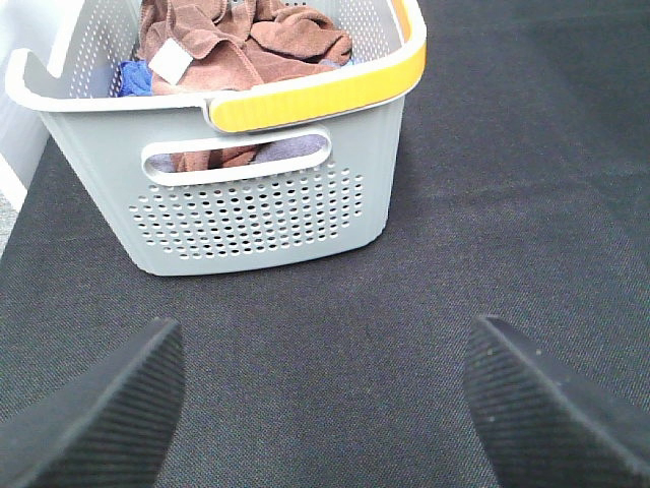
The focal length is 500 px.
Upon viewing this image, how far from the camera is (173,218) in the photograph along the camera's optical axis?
36.6 centimetres

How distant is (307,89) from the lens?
0.286 meters

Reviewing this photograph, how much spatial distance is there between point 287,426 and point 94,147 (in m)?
0.225

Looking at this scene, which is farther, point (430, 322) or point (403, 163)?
point (403, 163)

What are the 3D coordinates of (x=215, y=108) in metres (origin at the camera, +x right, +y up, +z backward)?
(-0.060, 0.063, -0.280)

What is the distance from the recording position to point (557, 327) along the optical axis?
0.393 m

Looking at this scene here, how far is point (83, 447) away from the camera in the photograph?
0.239ft

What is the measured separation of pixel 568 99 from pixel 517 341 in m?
0.554

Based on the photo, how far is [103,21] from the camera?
19.35 inches

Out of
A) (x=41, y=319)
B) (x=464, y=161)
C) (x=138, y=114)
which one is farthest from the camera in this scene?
(x=464, y=161)

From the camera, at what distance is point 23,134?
0.604 meters

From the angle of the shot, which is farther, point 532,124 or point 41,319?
point 532,124

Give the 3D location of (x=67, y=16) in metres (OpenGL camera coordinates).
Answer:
(-0.214, 0.172, -0.424)

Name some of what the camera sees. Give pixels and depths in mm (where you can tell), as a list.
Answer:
- brown towel (243, 42)
- grey basket (253, 208): 372 mm

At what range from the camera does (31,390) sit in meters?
0.376

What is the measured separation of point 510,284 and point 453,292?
48 mm

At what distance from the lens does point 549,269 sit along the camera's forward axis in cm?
42.8

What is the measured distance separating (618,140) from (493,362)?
515 mm
